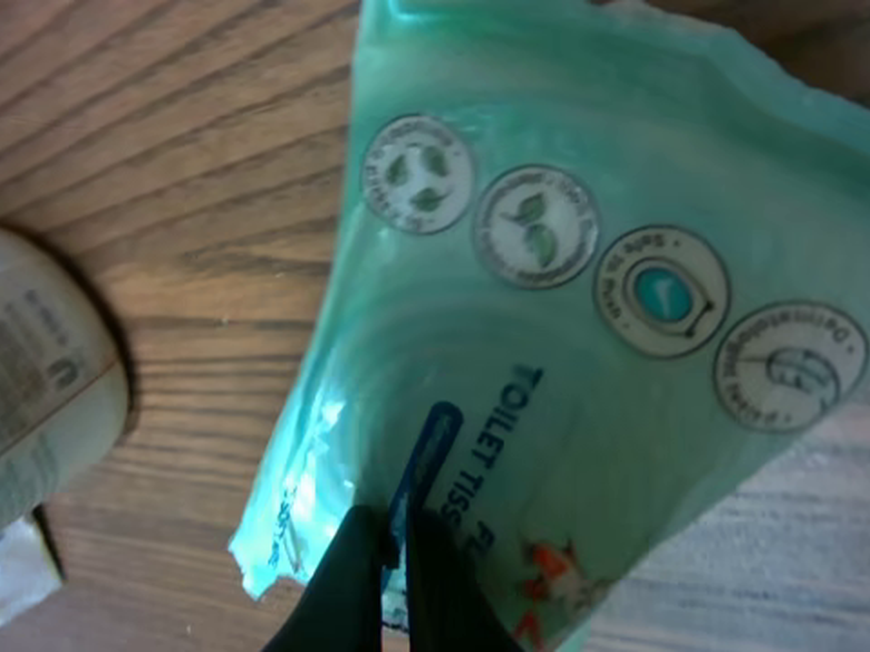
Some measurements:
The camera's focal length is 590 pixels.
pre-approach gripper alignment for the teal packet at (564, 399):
2 cm right; 3 cm up.
